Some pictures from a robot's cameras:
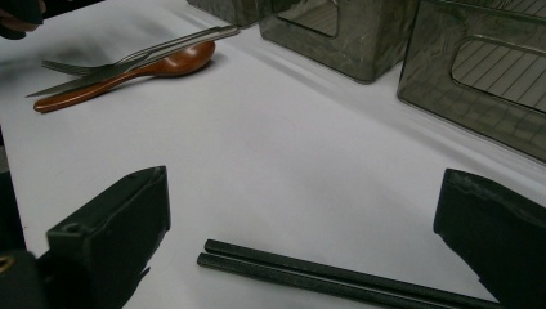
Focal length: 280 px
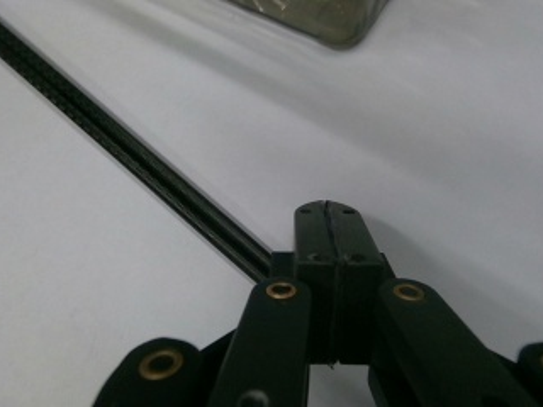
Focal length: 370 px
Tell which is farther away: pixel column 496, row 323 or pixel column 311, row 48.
pixel column 311, row 48
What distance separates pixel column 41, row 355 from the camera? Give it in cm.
12.0
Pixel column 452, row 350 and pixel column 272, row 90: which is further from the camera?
pixel column 272, row 90
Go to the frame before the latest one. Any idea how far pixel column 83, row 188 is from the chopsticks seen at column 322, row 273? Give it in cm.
17.7
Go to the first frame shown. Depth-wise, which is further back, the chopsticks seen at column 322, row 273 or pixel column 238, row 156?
pixel column 238, row 156
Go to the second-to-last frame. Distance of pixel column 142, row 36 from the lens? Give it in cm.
36.1
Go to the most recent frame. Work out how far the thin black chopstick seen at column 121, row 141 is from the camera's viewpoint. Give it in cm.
14.1
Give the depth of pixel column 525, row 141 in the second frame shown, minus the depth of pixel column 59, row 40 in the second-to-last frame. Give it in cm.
-26.1
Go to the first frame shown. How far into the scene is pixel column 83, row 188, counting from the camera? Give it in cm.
20.1
